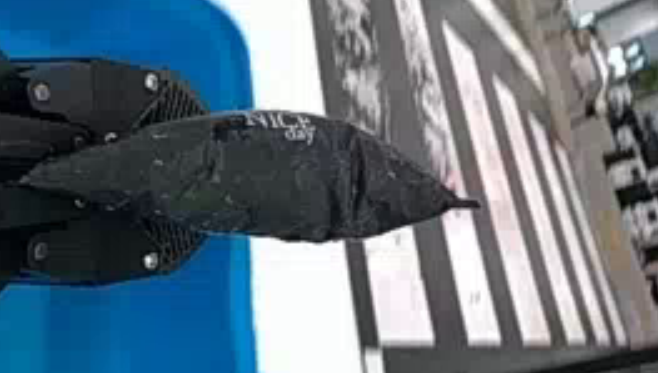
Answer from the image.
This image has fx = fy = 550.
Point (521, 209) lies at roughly 12 ft from the camera.
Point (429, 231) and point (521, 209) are 5 ft apart.
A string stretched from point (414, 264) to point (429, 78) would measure 4 ft.
